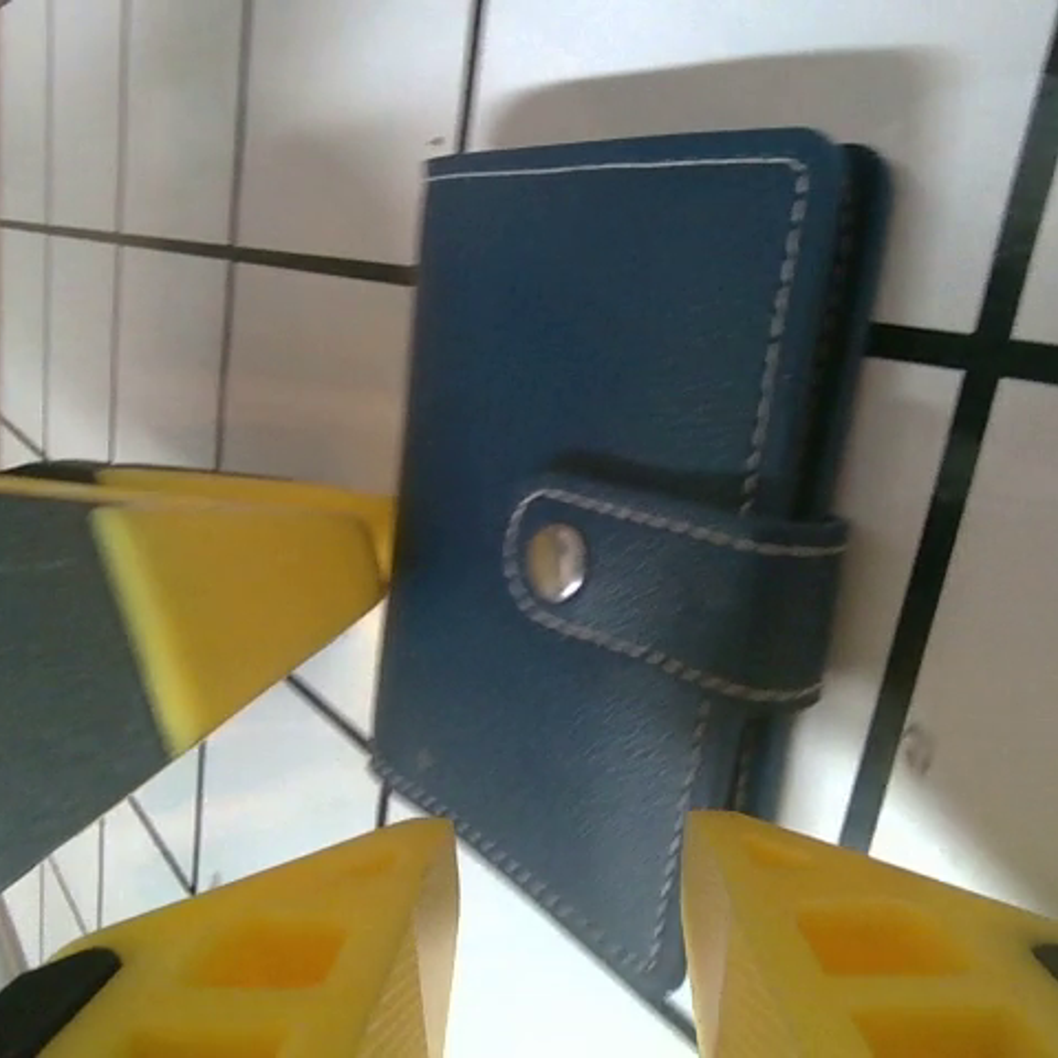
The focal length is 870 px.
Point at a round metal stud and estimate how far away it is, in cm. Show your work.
Pixel: (558, 545)
Opposite edges: (555, 523), (555, 602)
Apparent size = 602 - 523 = 79 px
Physical size ≈ 1.0 cm
Depth = focal length · physical size / apparent size = 870 · 1.0 / 79 = 11.0 cm
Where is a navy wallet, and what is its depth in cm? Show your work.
Pixel: (642, 320)
Opposite edges: (585, 942), (662, 137)
Apparent size = √((662 - 585)² + (942 - 137)²) = 809 px
Physical size ≈ 10.4 cm
Depth = focal length · physical size / apparent size = 870 · 10.4 / 809 = 11.2 cm
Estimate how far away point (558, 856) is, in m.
0.121
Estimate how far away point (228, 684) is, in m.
0.119
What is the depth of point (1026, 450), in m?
0.088
